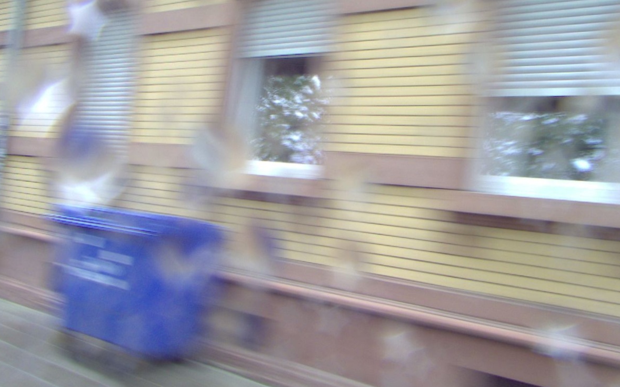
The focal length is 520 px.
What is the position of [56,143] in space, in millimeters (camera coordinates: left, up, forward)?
(3109, 589, 6408)

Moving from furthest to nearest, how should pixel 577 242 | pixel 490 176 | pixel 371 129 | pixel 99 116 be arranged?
pixel 99 116 > pixel 371 129 > pixel 490 176 > pixel 577 242

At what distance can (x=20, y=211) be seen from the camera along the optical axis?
6681mm

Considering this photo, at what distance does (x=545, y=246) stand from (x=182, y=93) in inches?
146

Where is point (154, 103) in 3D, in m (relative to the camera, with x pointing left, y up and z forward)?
(1.68, 0.93, 5.66)

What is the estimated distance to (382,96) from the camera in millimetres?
4304

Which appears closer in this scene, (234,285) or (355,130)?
(355,130)

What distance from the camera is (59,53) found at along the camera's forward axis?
6622 millimetres

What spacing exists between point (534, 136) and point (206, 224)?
5.83 metres

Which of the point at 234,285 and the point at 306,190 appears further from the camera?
the point at 234,285

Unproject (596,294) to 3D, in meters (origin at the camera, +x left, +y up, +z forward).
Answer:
(-1.86, -0.63, 3.34)

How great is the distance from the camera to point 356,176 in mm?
4300

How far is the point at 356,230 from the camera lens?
4259 mm

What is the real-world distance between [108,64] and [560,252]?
5.36 meters

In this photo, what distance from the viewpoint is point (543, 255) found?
11.6 feet

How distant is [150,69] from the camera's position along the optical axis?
227 inches

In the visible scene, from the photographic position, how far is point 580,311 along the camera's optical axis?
338 cm

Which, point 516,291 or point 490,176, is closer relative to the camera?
point 516,291

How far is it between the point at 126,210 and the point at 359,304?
2.95 meters

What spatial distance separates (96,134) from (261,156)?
2.33 meters

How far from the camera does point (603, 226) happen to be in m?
3.30

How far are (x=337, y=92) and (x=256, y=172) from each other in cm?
116

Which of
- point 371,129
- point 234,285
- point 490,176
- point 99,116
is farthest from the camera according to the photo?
point 99,116
